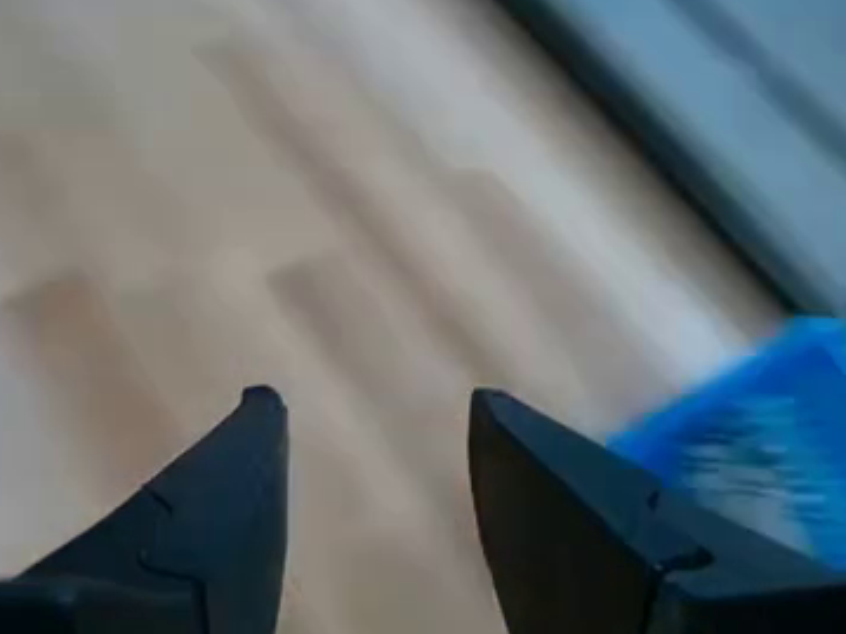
> Is the blue basket at 804,444 on the gripper's right or left side?
For the blue basket at 804,444, it's right.
> Advance the TCP 2.8 inches along its approach direction: would it remain short of the blue basket at 804,444?
Yes
> Teleop check: in the wrist view, should I jog up or down to line up with the blue basket at 804,444, and how far in inches? Roughly is fine.
Roughly 4 inches down.
